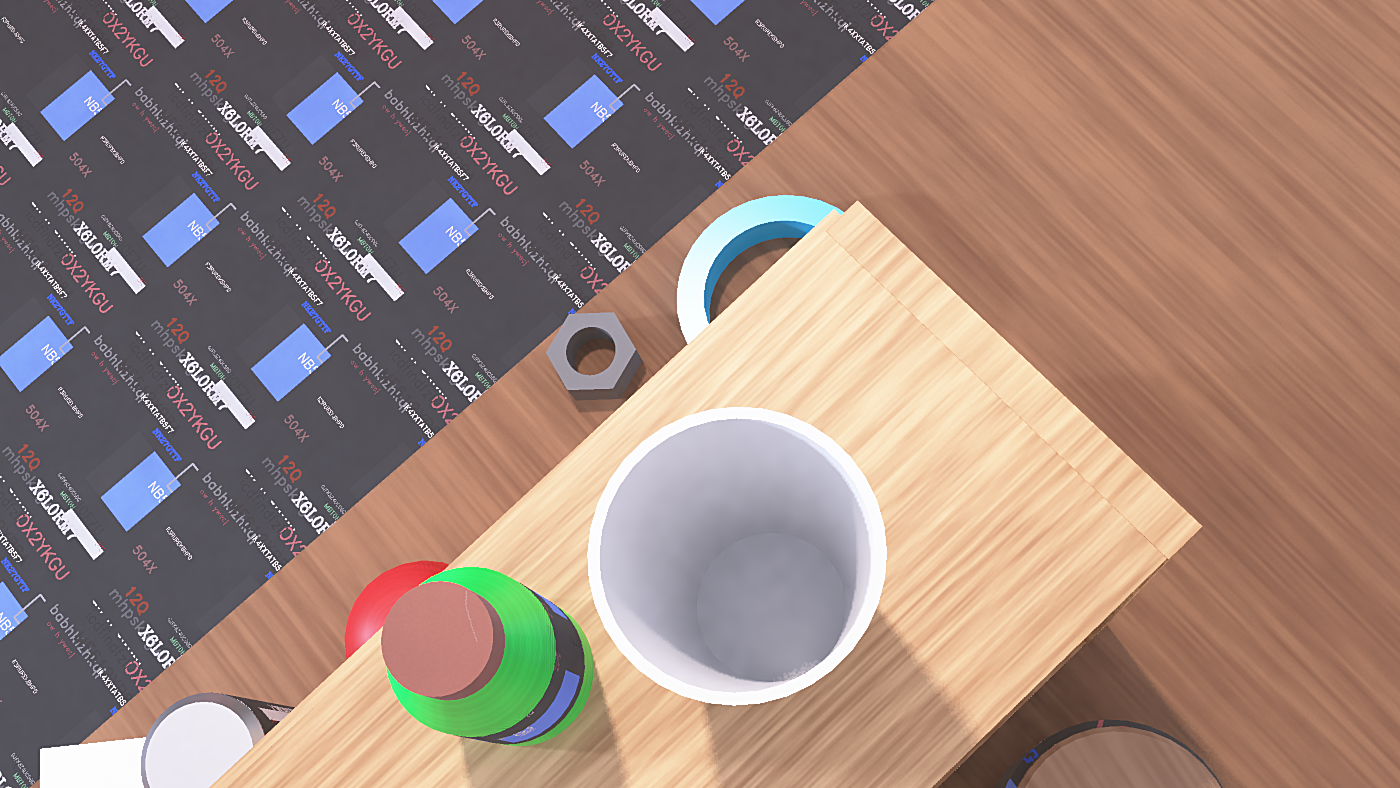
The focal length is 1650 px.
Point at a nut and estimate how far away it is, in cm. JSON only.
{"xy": [576, 339], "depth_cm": 80.8}
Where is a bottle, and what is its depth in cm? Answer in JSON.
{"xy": [486, 658], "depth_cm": 42.5}
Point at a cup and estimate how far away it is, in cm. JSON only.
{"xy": [737, 556], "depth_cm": 51.7}
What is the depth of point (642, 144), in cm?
187.7
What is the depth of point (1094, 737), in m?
0.610
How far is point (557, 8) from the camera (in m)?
1.935
